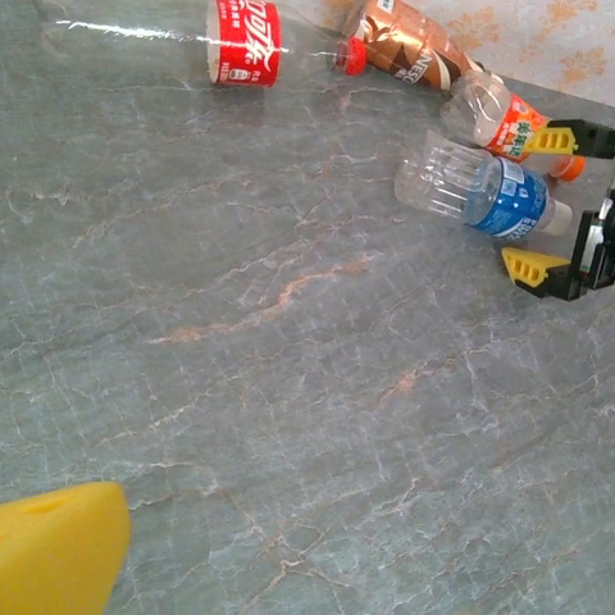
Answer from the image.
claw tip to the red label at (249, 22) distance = 37.9cm
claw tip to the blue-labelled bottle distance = 34.4cm
